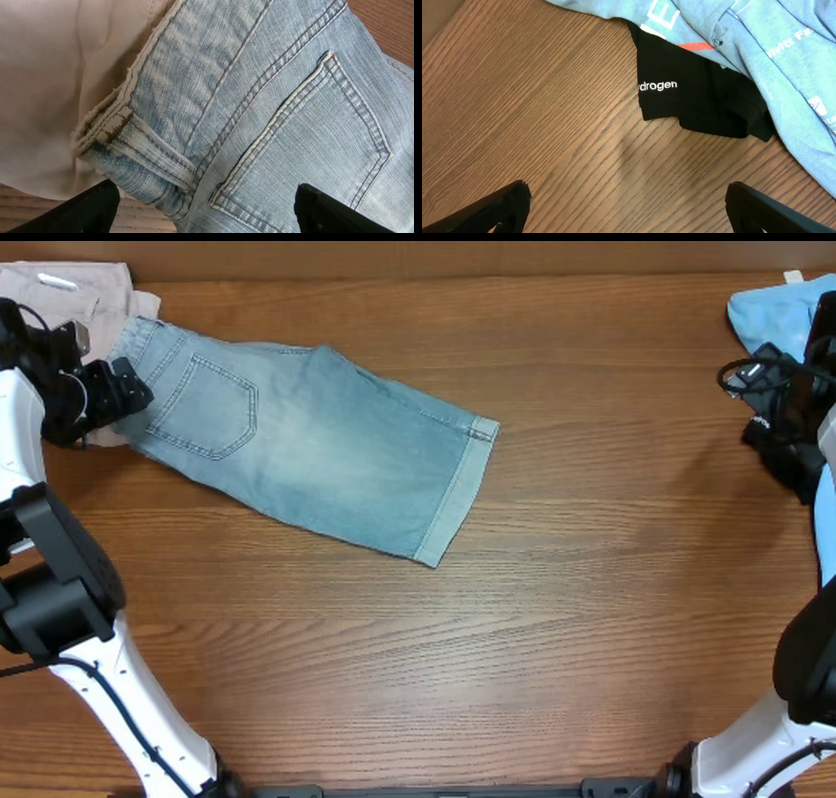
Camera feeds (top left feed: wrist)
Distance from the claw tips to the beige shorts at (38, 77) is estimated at 3.5 in.
